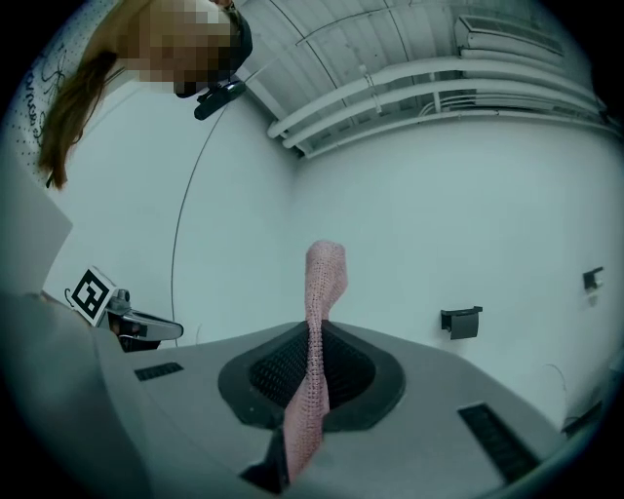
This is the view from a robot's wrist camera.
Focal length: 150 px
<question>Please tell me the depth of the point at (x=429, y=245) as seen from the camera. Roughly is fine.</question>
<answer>Approximately 68 cm.</answer>
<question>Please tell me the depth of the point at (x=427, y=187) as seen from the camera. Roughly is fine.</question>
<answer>Approximately 76 cm.</answer>
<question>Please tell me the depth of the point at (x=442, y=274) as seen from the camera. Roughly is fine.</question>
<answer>Approximately 61 cm.</answer>
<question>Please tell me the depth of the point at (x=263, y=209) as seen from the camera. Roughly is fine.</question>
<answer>Approximately 107 cm.</answer>
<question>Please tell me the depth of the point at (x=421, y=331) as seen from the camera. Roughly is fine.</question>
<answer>Approximately 58 cm.</answer>
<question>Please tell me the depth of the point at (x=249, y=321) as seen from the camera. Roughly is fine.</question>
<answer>Approximately 83 cm.</answer>
